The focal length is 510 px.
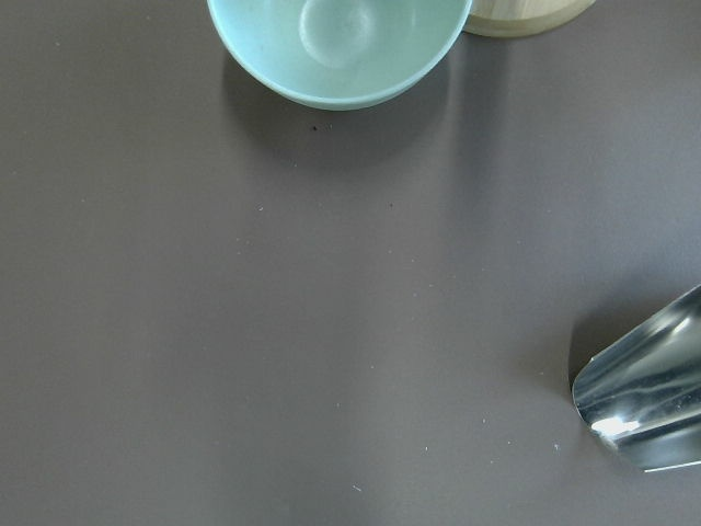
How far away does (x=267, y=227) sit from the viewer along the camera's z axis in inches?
11.98

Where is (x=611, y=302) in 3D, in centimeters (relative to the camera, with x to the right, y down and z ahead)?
(15.1, 2.4, 29.4)

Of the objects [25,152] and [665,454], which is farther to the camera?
[25,152]

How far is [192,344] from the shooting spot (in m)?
0.30

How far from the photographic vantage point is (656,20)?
0.974 feet

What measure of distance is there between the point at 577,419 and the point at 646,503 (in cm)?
6.2

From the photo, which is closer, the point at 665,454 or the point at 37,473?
the point at 665,454

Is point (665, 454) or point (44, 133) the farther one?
point (44, 133)

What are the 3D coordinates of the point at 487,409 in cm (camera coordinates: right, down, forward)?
(8.0, 8.6, 29.6)

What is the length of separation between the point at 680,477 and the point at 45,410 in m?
0.38

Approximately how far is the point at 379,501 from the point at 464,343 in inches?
4.15

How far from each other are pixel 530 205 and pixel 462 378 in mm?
109

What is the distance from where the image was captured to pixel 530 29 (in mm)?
297

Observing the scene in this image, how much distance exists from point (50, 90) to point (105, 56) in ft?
0.13

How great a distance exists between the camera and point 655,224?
29.4 cm

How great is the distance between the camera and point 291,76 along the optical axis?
0.924 ft

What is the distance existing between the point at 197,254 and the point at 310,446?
5.23 inches

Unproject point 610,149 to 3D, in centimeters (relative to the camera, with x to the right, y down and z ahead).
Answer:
(15.1, -6.5, 29.6)

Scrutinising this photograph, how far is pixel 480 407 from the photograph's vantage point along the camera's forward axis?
11.67 inches

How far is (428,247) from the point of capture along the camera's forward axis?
300 mm

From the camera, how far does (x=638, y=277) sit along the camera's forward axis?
0.29m
